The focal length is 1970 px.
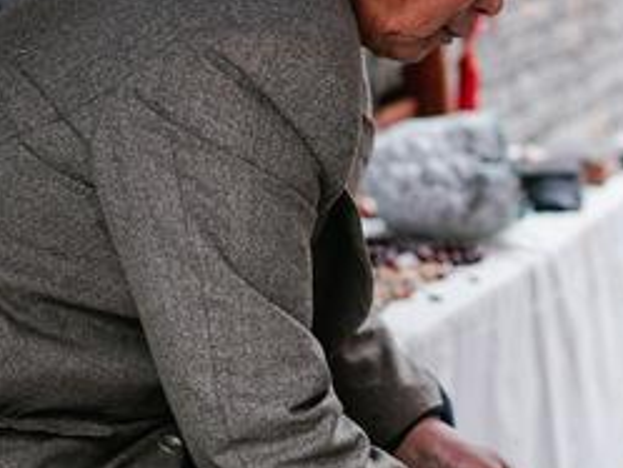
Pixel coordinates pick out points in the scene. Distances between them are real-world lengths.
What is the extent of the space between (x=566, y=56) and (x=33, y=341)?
4.14 m

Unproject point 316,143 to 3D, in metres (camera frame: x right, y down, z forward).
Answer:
(0.01, -0.10, 2.25)

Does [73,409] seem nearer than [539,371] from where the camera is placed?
Yes

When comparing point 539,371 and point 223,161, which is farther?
point 539,371

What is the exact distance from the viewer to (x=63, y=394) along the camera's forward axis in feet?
7.77

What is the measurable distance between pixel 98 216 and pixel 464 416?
5.56 feet

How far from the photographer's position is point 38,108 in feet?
7.43

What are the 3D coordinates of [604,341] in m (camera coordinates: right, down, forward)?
(0.67, 0.24, 4.47)

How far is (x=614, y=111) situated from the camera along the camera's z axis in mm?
6762

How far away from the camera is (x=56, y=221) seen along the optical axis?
2272 millimetres

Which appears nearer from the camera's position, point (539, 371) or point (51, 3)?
point (51, 3)

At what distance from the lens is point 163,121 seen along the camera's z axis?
85.5 inches

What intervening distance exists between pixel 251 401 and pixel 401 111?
8.54 ft

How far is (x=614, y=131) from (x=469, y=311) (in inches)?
123

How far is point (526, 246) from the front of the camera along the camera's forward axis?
418 cm

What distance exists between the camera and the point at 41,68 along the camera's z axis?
2.28 m

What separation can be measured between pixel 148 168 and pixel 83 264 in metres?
0.19

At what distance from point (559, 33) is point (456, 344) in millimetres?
2575

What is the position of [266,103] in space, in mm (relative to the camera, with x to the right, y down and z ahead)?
(-49, -143, 2201)

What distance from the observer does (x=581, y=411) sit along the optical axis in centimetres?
432

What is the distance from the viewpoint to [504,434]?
3.99 m
